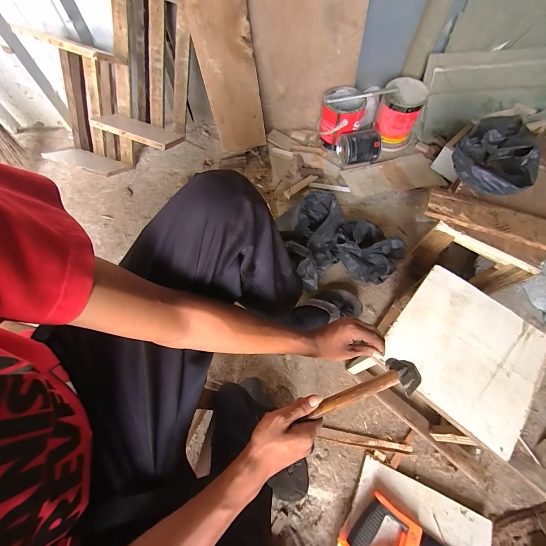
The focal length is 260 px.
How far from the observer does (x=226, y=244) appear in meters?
0.363

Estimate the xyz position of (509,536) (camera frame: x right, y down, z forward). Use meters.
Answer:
(0.480, 0.534, 0.530)

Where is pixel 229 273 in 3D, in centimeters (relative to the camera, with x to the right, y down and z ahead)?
(-6.4, 0.1, 38.6)

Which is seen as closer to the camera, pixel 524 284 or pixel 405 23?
pixel 524 284

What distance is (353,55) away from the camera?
90.5cm

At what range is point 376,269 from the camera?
730 millimetres

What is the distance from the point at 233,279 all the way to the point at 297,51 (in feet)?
3.044

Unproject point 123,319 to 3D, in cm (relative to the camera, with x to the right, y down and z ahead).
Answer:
(-15.1, 4.8, 26.6)

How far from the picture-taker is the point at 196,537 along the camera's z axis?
0.981 feet

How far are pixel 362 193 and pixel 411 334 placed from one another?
55.4 centimetres

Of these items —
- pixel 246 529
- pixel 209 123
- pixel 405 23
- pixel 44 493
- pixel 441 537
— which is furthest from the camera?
pixel 209 123

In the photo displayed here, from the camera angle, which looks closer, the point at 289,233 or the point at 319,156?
the point at 289,233

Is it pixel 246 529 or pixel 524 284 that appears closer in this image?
pixel 246 529

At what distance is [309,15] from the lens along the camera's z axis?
0.806 metres

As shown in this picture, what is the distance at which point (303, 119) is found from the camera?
105.2 centimetres

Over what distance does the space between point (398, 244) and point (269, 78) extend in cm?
75.3

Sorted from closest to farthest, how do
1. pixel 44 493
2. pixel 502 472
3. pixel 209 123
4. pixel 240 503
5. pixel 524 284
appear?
pixel 44 493
pixel 240 503
pixel 502 472
pixel 524 284
pixel 209 123

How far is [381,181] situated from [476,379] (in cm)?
70.2

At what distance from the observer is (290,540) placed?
0.574 meters

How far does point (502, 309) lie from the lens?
0.510m

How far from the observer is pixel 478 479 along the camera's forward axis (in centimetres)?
57.9

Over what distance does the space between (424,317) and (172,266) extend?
473 millimetres

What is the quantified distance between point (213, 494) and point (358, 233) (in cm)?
66.5
